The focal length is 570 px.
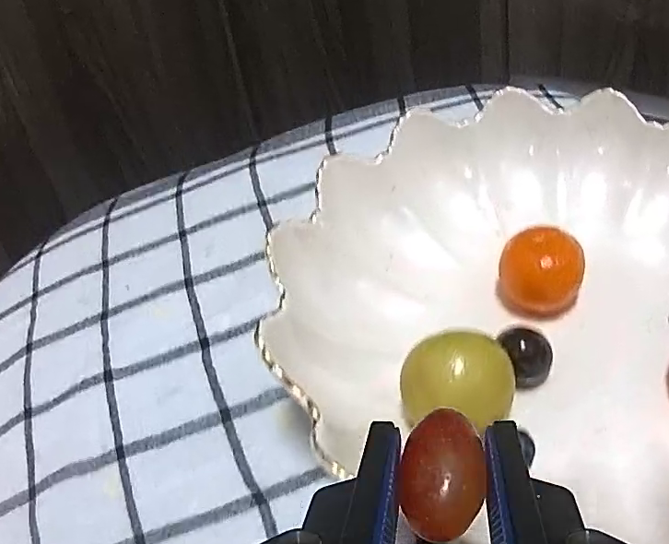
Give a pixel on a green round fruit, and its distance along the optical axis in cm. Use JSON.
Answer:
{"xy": [455, 374], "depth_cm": 21.1}

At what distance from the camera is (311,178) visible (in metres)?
0.41

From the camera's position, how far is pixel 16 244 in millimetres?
523

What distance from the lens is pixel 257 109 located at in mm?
809

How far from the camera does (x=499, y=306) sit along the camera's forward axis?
0.29m

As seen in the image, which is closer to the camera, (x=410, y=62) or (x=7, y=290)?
(x=7, y=290)

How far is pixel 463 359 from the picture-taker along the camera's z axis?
213 millimetres

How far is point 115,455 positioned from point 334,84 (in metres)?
0.57

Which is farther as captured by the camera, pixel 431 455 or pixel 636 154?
pixel 636 154

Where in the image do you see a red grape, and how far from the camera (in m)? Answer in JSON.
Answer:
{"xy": [442, 475], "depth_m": 0.105}

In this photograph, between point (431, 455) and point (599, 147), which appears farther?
point (599, 147)

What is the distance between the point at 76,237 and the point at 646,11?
554 millimetres

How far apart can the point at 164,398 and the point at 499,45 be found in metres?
0.50

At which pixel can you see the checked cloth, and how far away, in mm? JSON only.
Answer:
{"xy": [98, 387], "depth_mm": 302}

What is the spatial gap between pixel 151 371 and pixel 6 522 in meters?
0.12

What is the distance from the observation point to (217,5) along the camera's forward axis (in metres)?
0.69

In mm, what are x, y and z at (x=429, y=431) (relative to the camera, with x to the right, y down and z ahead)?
(19, 33, 114)

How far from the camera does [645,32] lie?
469 millimetres

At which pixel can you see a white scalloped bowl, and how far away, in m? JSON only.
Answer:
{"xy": [567, 183], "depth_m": 0.318}

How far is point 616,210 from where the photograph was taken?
1.001 ft

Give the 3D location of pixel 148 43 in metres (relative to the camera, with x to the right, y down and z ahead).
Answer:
(-0.231, -0.269, 0.615)
